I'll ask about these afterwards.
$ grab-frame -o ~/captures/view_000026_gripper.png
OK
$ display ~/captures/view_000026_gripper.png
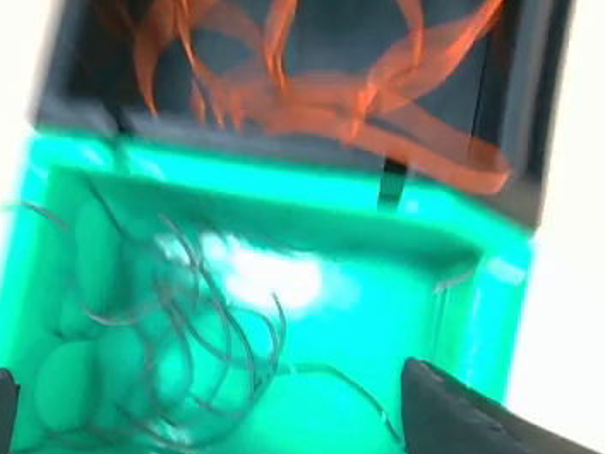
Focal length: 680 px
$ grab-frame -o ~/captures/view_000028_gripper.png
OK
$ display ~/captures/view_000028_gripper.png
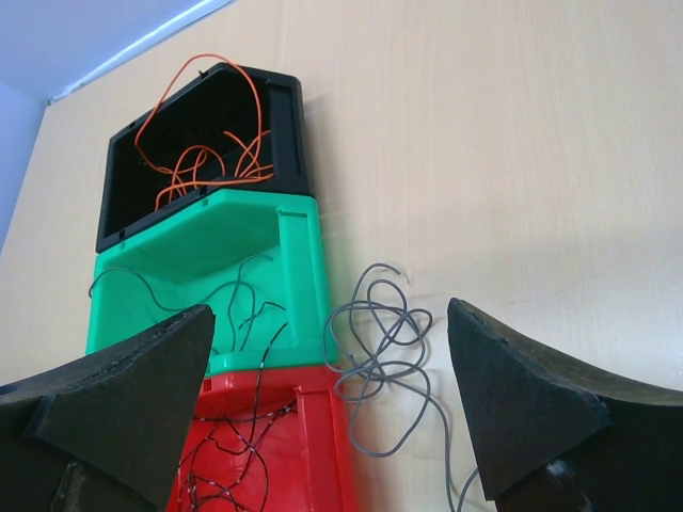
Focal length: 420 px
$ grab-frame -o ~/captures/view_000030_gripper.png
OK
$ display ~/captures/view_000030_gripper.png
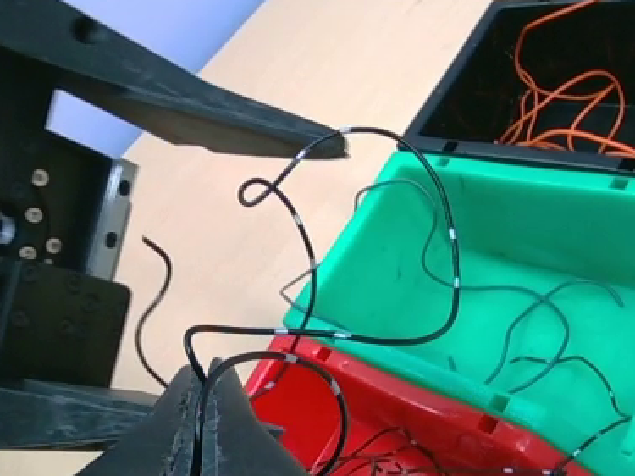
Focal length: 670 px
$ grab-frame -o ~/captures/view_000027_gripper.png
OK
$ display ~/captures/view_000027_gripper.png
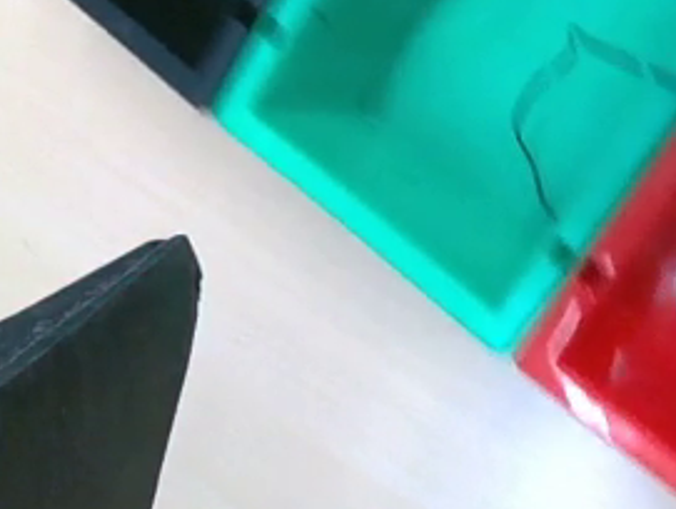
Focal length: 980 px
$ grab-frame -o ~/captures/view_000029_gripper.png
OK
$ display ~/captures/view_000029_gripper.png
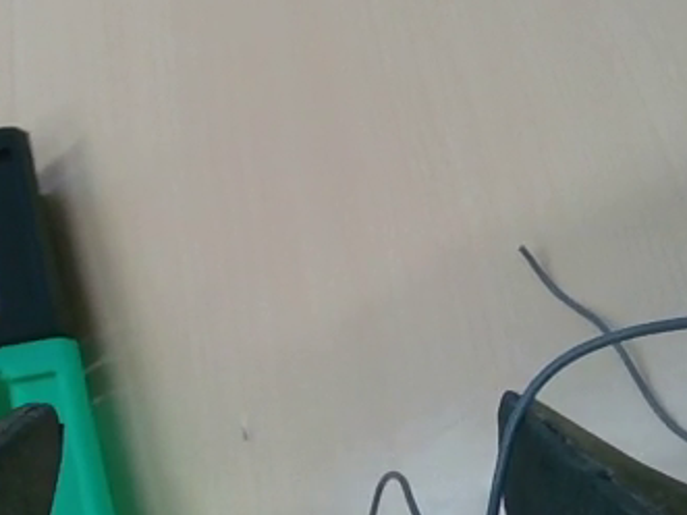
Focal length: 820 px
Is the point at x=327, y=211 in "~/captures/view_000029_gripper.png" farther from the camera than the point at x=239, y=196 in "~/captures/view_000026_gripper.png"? Yes.
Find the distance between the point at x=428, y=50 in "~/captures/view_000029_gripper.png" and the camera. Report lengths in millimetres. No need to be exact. Roughly 294 millimetres.
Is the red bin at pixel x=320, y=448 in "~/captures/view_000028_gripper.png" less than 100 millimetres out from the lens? No.
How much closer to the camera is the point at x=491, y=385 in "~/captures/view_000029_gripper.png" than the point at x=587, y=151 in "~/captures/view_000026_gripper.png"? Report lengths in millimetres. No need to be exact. 40 millimetres.
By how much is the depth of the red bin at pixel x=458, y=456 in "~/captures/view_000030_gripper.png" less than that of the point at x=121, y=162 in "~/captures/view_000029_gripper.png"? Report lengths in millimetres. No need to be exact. 78 millimetres.
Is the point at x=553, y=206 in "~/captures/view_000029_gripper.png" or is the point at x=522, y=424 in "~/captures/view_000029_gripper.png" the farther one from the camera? The point at x=553, y=206 in "~/captures/view_000029_gripper.png".
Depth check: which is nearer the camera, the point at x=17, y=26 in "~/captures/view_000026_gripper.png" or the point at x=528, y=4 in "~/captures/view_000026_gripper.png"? The point at x=528, y=4 in "~/captures/view_000026_gripper.png".
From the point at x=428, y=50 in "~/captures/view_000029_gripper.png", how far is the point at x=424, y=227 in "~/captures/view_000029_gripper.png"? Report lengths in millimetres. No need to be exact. Roughly 65 millimetres.
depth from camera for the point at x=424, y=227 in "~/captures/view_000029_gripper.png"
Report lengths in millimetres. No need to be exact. Roughly 277 millimetres.
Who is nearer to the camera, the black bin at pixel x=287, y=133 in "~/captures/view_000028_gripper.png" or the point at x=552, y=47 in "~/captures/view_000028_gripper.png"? The point at x=552, y=47 in "~/captures/view_000028_gripper.png".
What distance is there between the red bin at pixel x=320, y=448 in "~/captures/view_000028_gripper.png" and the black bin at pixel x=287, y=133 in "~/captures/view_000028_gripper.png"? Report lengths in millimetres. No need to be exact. Roughly 223 millimetres.
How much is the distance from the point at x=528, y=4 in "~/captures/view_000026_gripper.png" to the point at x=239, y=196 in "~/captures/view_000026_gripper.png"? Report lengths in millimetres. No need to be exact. Roughly 118 millimetres.
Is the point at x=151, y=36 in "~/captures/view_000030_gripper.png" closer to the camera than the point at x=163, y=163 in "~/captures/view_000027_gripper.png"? No.
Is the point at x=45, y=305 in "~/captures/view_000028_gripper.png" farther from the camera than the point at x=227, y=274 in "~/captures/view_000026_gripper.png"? Yes.
